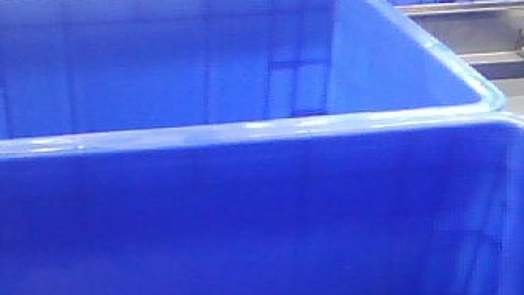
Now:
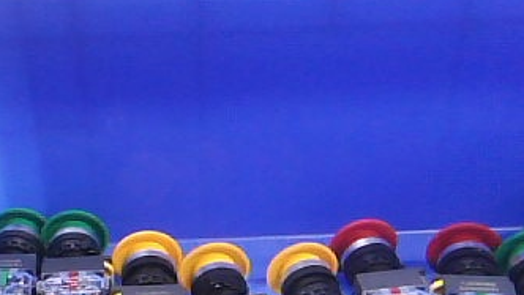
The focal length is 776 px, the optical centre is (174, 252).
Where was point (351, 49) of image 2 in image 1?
[213, 201]
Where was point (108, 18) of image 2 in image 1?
out of view
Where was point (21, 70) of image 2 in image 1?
out of view
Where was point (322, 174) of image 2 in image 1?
out of view
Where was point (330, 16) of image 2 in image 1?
[194, 177]
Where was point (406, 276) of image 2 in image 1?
out of view
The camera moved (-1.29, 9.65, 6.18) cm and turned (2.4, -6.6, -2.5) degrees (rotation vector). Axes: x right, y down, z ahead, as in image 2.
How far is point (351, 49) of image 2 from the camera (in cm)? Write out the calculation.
Match in image 1: (213, 201)
Lens distortion: small
Corrected for the turn = (213, 201) rotated by (-2.4, 6.6, 2.5) degrees = (305, 237)
Disparity in y = 237 − 49 = 188 px
Pixels from centre = 237 − 252 = -15 px
Depth = (focal length × move down − pixels from centre × move ahead) / disparity = (776 × 9.65 − (-15) × 6.18) / 188 = (7488.4 − (-92.7)) / 188 = 7581.1 / 188 = 40.3 cm
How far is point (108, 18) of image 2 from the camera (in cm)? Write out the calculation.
Match in image 1: out of view, so can't triangulate
Depth ≈ 39.5 cm
